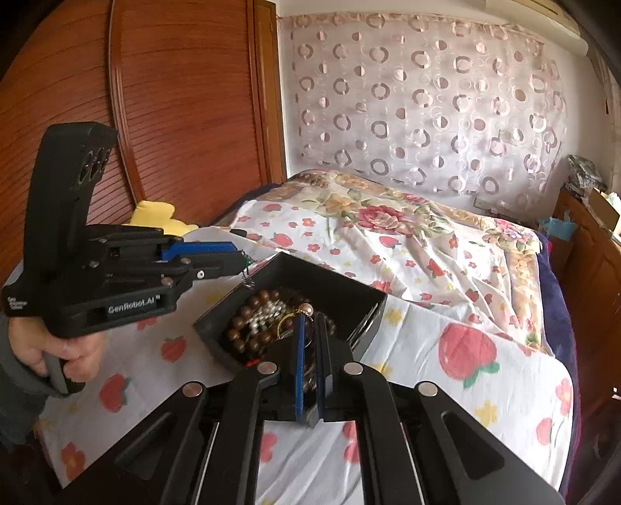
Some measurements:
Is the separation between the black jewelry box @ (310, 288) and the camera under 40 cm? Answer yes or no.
yes

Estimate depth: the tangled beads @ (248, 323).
roughly 23.2 cm

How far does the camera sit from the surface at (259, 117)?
roughly 104.6 cm

